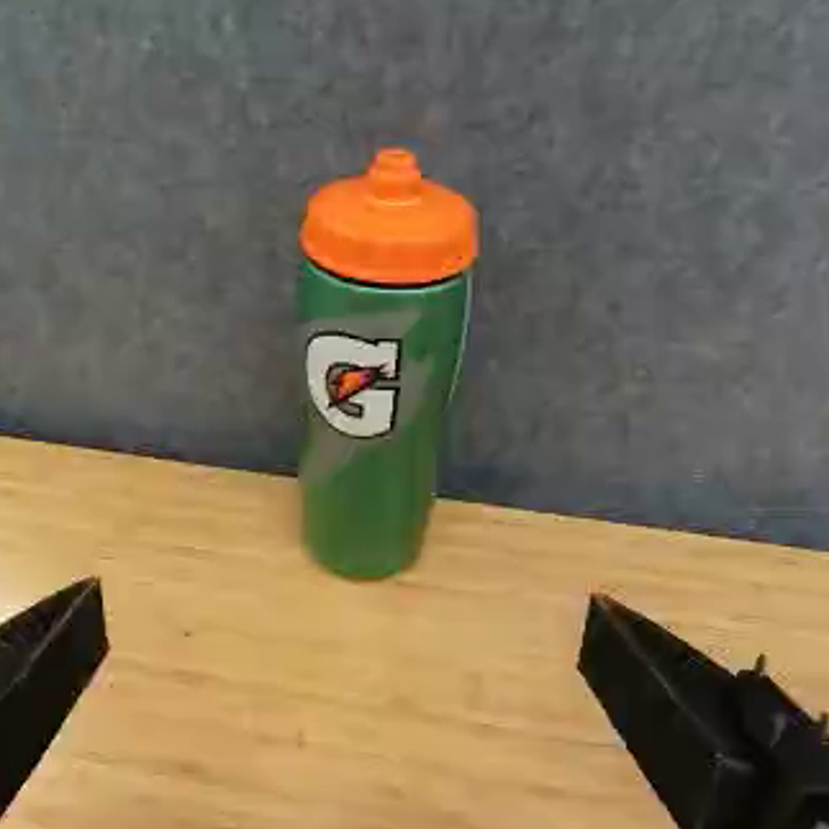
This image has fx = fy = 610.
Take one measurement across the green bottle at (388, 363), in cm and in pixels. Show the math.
Actual size ~ 6.6 cm
Opposite edges: (305, 359), (458, 367)
Size in the image = sqrt((458 - 305)**2 + (367 - 359)**2) = 153 px
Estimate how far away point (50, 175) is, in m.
0.329
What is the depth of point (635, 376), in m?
0.355
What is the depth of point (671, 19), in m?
0.245
